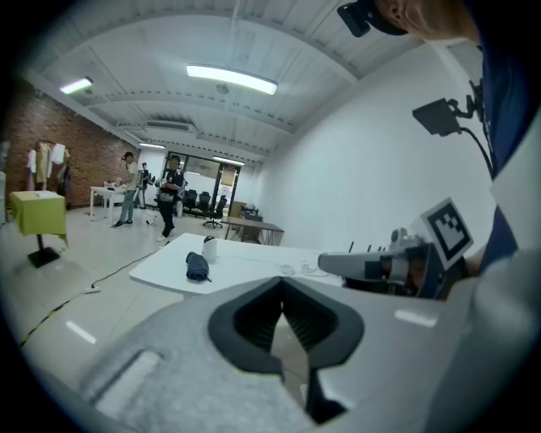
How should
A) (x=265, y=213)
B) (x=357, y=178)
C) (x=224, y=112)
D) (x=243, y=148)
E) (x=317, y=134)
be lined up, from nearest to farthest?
(x=357, y=178) → (x=317, y=134) → (x=224, y=112) → (x=265, y=213) → (x=243, y=148)

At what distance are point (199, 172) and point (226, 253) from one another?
15.818 ft

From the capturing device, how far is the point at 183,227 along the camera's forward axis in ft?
10.024

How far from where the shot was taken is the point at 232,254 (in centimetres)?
69.3

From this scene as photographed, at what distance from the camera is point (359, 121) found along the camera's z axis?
953 millimetres

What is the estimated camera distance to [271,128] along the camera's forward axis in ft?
8.938

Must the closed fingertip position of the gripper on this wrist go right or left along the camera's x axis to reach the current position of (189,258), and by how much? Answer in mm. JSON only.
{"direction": "left", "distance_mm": 350}

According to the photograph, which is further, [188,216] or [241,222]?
[188,216]

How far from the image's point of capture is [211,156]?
426.2 cm

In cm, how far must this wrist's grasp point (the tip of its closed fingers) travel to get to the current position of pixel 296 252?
91.5

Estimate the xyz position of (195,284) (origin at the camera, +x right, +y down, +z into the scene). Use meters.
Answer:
(-0.272, 0.234, 0.356)

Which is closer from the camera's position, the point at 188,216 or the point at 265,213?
the point at 265,213

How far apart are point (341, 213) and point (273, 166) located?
273.9 centimetres

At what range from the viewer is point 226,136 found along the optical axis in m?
3.424

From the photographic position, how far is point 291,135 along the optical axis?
2.639 metres

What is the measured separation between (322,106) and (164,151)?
17.529ft

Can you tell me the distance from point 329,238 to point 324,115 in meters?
1.764

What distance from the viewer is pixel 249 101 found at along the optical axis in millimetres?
1884

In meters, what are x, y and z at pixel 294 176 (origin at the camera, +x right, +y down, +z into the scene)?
(0.303, -0.657, 2.084)

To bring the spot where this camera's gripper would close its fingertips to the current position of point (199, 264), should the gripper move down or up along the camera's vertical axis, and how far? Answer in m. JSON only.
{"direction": "down", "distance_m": 0.127}

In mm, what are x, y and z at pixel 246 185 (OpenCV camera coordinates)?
(-1159, -1144, 4767)

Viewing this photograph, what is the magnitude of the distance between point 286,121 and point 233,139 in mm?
2052

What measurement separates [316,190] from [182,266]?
144.3 centimetres

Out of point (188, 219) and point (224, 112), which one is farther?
point (188, 219)

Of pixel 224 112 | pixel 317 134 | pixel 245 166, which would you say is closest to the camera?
pixel 317 134

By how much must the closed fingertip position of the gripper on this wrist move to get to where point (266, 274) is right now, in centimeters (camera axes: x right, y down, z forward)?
(-5.3, 21.8, 44.2)

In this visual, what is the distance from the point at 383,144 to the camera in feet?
2.412
